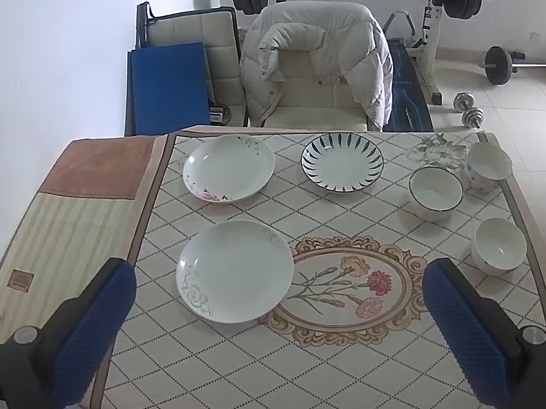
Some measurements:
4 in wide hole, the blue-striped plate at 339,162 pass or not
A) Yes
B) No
B
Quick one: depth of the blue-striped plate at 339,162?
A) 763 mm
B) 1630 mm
A
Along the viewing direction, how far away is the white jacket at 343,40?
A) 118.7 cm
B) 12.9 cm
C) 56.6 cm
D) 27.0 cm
A
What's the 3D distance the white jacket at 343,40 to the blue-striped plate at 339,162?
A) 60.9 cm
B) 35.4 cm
A
